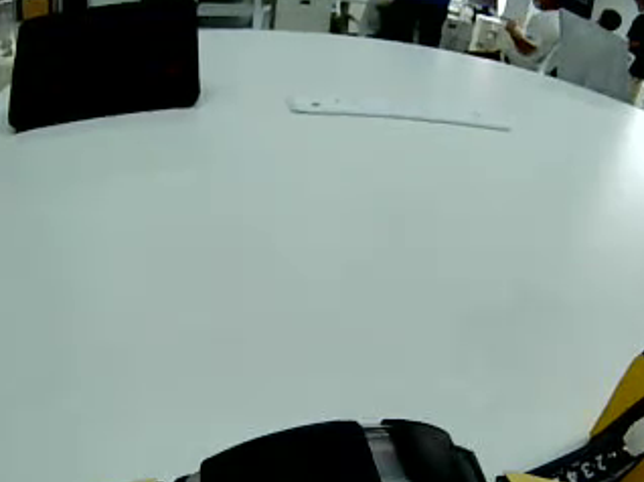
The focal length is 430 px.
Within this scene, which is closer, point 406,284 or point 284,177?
point 406,284

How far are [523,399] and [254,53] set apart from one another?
664 mm

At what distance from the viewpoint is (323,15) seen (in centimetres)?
296.9

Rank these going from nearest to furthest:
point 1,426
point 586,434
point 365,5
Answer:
1. point 1,426
2. point 586,434
3. point 365,5

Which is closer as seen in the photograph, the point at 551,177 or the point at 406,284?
the point at 406,284

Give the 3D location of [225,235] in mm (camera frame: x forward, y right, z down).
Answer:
(264, -60, -4)

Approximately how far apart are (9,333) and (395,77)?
2.046 ft

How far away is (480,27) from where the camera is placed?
3239 mm

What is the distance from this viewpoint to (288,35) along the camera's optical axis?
850mm

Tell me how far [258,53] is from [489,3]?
361.2cm

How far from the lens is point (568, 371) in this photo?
0.664ft

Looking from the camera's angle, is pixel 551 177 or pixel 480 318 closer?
pixel 480 318

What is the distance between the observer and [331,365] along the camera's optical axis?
0.638 ft

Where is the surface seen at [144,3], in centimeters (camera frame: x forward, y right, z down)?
(42.0, -21.0, -28.1)

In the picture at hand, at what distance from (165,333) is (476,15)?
3.858m

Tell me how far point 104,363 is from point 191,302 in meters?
0.057

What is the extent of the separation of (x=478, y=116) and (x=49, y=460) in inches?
23.07

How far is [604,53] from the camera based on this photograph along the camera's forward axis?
144.7 centimetres

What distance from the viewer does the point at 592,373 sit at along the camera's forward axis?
202 mm

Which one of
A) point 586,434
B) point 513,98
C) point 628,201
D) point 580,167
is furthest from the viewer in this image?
point 513,98

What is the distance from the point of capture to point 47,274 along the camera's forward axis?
0.712 feet

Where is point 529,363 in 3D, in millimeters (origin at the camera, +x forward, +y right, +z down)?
(205, 111, 65)

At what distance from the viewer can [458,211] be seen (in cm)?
32.3
